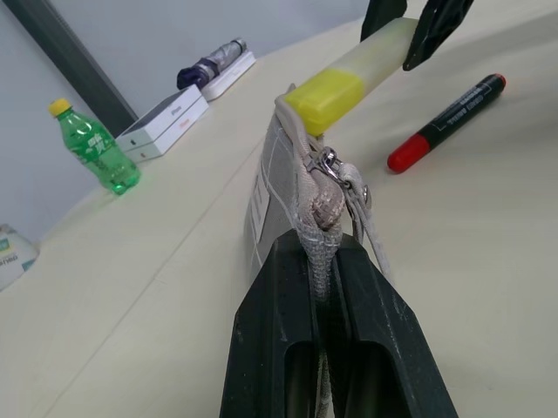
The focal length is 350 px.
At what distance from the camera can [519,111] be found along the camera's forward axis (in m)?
0.25

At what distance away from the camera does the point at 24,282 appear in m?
0.44

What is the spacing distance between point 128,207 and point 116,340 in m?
0.25

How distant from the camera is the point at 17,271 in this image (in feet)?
1.52

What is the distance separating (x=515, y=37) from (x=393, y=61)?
0.23 metres

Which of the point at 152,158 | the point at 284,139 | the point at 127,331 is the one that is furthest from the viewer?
the point at 152,158

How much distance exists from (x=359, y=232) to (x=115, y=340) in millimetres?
246

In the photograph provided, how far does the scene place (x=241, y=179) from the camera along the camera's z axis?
379 millimetres

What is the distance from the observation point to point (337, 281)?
6.9 centimetres

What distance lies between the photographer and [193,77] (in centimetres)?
67.3

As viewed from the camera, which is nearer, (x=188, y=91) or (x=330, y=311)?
(x=330, y=311)

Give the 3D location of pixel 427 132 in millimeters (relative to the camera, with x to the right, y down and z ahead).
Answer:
(115, -60, 263)

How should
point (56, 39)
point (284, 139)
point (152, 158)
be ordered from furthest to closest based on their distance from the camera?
1. point (56, 39)
2. point (152, 158)
3. point (284, 139)

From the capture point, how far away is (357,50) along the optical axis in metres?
0.18

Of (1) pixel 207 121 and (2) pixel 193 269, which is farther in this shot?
(1) pixel 207 121

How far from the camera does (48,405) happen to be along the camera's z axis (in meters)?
0.24

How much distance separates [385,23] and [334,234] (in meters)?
0.19

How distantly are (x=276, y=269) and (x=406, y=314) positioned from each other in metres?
0.03

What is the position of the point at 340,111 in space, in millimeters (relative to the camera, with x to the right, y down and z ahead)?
(30, -47, 164)

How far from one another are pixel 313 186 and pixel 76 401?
0.811 ft

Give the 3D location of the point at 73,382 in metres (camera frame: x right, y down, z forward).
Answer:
(-0.149, 0.126, 0.249)

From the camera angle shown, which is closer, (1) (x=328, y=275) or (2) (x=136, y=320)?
(1) (x=328, y=275)

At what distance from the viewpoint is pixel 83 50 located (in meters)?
0.84
